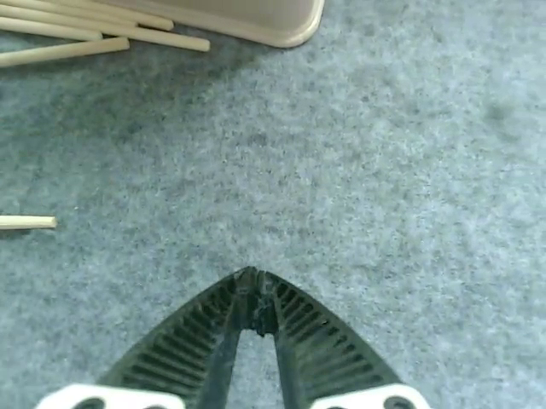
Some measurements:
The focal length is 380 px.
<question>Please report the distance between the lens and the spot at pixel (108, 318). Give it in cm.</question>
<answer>14.5 cm.</answer>
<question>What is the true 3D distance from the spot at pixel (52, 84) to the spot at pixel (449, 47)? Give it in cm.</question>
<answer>18.9 cm.</answer>
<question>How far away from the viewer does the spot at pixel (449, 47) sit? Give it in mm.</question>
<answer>191 mm.</answer>
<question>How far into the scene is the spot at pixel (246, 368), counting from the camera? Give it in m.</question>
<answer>0.141 m.</answer>
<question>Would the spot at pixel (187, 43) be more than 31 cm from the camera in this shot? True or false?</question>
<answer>False.</answer>
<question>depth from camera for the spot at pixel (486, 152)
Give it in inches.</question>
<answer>6.8 in.</answer>
